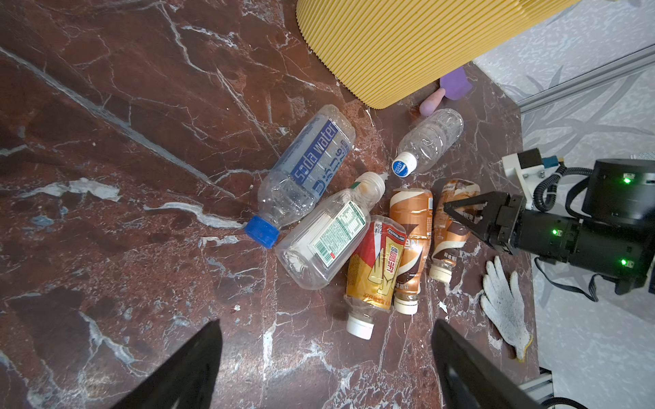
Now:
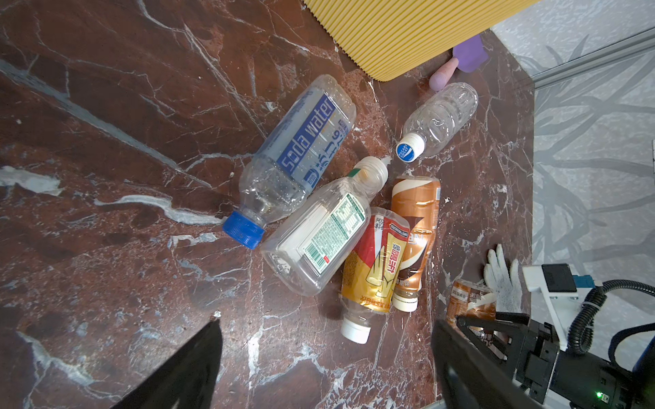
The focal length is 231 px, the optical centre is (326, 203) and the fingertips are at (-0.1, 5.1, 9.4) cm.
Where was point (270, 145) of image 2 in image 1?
[285, 161]
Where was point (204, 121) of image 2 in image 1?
[230, 143]
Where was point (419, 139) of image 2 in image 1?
[411, 157]
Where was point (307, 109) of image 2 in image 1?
[315, 132]
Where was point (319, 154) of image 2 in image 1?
[325, 168]
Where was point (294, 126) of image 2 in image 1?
[304, 145]
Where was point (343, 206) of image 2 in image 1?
[346, 211]
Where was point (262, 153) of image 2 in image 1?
[278, 168]
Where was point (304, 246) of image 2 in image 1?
[313, 243]
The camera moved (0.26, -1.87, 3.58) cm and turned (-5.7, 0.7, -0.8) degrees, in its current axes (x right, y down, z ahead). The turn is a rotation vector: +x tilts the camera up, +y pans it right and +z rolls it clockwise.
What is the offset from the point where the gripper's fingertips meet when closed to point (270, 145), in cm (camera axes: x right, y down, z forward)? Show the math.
Match in image 1: (285, 161)
Lens distortion: small
With the camera's turn undone = (285, 161) rotated by (5.7, -0.7, 0.8) degrees = (282, 136)
Disparity in x = 282 − 270 = 12 px
Pixels from centre = 282 − 326 = -44 px
Depth = (focal length × move right − pixels from centre × move ahead) ÷ disparity = (231 × 0.26 − (-44) × 3.58) ÷ 12 = (60.06 − (-157.52)) ÷ 12 = 217.58 ÷ 12 = 18.1 cm
Right of the camera ≈ -4.4 cm
Down from the camera ≈ -4.3 cm
Offset = (right, down, depth) − fingertips = (-4.4, -4.3, 18.1) − (-0.1, 5.1, 9.4) = (-4.3, -9.4, 8.7) cm
If I closed now, would that point be between the fingertips? no
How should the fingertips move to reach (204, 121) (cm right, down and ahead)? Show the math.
Match in image 1: (230, 143)
Lens distortion: small
With the camera's turn undone = (230, 143) rotated by (5.7, -0.7, 0.8) degrees = (225, 116)
Disparity in x = 225 − 204 = 21 px
Pixels from centre = 225 − 326 = -101 px
Depth = (focal length × move right − pixels from centre × move ahead) ÷ disparity = (231 × 0.26 − (-101) × 3.58) ÷ 21 = (60.06 − (-361.58)) ÷ 21 = 421.64 ÷ 21 = 20.1 cm
Right of the camera ≈ -10.7 cm
Down from the camera ≈ -6.7 cm
Offset = (right, down, depth) − fingertips = (-10.7, -6.7, 20.1) − (-0.1, 5.1, 9.4) = (-10.6, -11.8, 10.7) cm
If I closed now, would that point be between the fingertips? no
